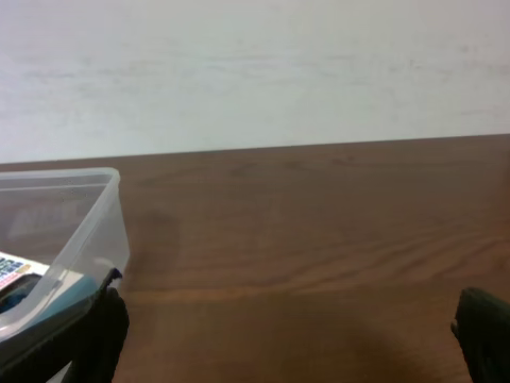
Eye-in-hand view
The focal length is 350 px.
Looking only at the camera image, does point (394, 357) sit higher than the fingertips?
No.
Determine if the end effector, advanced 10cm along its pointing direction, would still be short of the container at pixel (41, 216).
Yes.
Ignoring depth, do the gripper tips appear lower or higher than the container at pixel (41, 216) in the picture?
Lower.
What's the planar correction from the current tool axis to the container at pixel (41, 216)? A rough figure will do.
Left 10in, down 4in.
